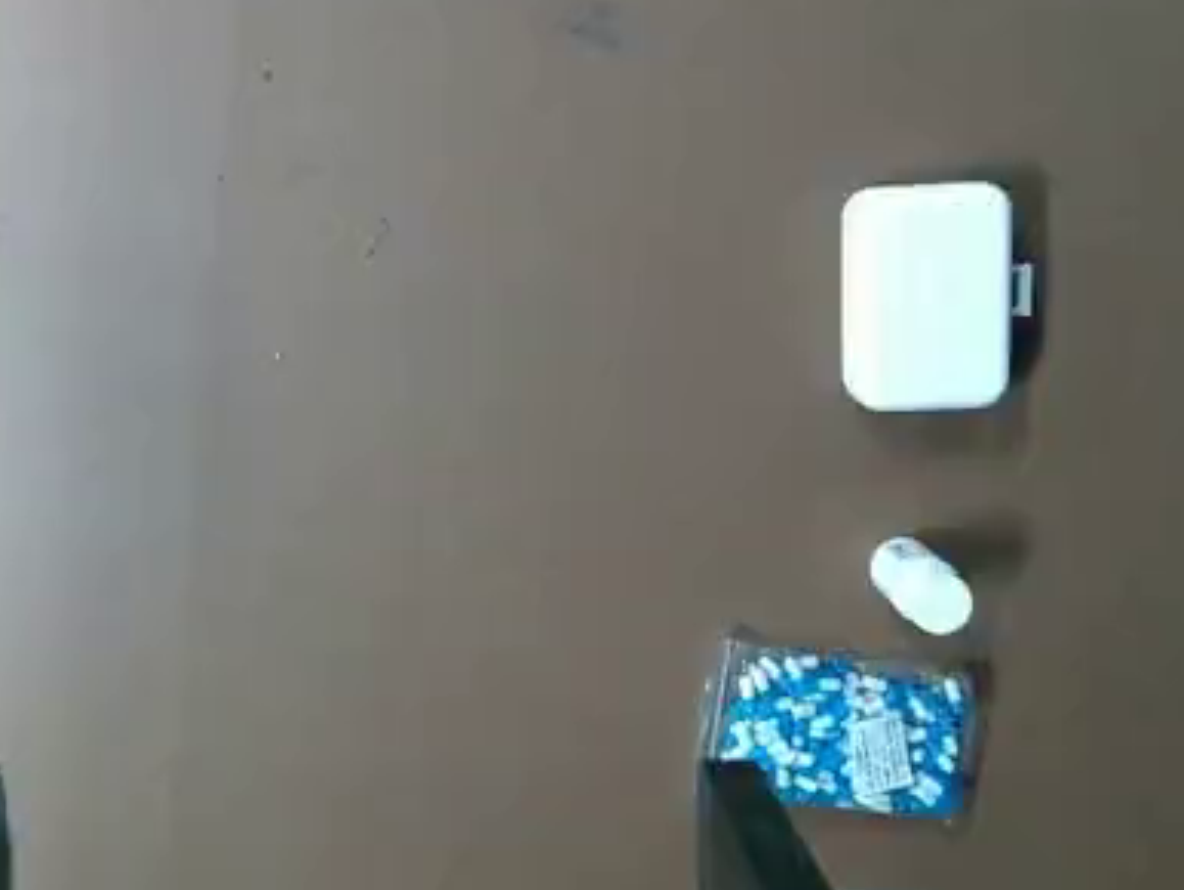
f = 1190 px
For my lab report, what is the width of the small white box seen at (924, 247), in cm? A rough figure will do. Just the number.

8

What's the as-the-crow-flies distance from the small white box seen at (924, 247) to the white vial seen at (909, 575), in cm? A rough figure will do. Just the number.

16

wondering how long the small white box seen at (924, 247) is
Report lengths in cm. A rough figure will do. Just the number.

11

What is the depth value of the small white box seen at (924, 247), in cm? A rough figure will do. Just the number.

56

